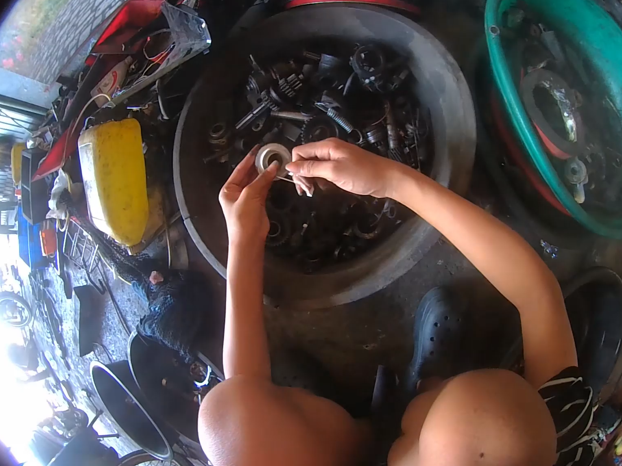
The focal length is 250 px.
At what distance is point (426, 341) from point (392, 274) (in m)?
0.204

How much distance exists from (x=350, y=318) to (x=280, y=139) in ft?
1.183

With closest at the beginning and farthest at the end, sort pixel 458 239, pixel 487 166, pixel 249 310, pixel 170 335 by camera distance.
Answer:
pixel 458 239 < pixel 249 310 < pixel 487 166 < pixel 170 335

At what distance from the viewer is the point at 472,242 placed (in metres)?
0.211

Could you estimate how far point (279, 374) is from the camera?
0.431 meters

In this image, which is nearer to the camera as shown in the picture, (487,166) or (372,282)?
(372,282)

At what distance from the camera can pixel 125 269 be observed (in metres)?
0.516

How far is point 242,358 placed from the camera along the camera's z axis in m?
0.277

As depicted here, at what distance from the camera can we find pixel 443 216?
221 mm

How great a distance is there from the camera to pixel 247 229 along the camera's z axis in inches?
11.23

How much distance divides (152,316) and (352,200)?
46.3cm

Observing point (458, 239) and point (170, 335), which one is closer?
point (458, 239)

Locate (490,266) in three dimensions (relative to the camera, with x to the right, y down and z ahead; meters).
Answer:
(0.181, 0.035, 0.204)

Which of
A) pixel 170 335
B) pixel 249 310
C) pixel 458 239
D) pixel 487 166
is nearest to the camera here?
pixel 458 239

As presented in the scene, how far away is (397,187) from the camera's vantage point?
23.0 cm

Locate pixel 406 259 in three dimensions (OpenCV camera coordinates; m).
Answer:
(0.109, 0.030, 0.272)

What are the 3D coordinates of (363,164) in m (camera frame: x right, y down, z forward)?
(0.049, -0.065, 0.226)

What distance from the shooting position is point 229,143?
392 millimetres

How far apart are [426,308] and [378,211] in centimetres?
19.8

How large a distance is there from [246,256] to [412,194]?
196 mm

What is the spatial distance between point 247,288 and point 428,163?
1.073 feet

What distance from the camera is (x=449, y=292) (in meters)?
0.386
